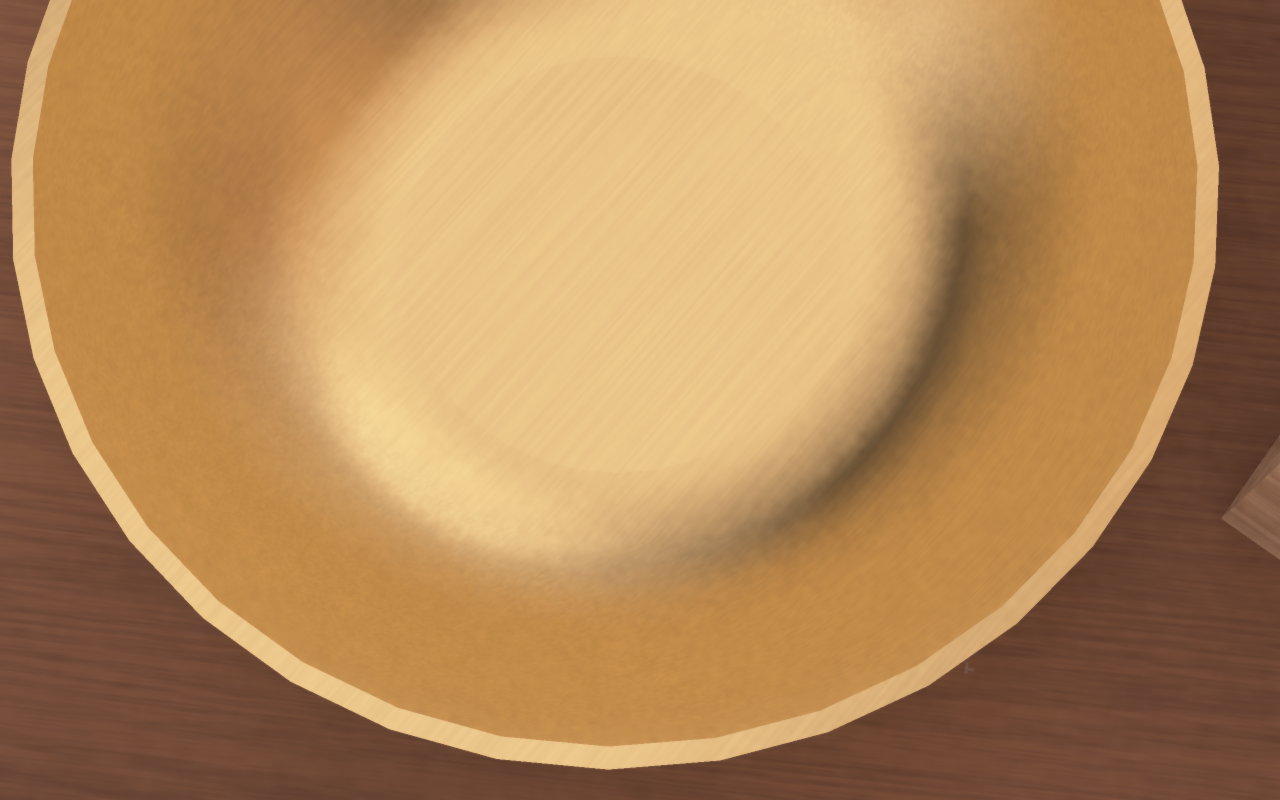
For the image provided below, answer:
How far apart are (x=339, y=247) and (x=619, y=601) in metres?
0.073

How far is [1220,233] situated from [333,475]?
0.477 ft

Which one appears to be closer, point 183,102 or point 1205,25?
point 183,102

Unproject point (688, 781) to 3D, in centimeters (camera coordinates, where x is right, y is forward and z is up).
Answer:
(0.7, 37.5, -5.7)

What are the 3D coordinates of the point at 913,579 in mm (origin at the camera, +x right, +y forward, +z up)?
(39, 357, -26)

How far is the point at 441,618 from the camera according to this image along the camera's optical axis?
362 millimetres

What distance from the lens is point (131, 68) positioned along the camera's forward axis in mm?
369

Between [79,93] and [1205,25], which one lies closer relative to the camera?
[79,93]

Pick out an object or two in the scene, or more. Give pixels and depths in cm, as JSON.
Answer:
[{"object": "bowl", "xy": [614, 337], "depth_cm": 38.9}]

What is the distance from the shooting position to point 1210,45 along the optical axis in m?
0.405

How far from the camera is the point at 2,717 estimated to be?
378 millimetres

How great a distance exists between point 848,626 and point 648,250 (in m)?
0.073

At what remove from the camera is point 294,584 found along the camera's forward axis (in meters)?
0.354

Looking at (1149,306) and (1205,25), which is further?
(1205,25)

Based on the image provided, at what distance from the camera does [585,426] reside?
38.5 cm

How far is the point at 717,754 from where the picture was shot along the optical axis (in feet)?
1.076

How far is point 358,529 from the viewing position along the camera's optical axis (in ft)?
1.215
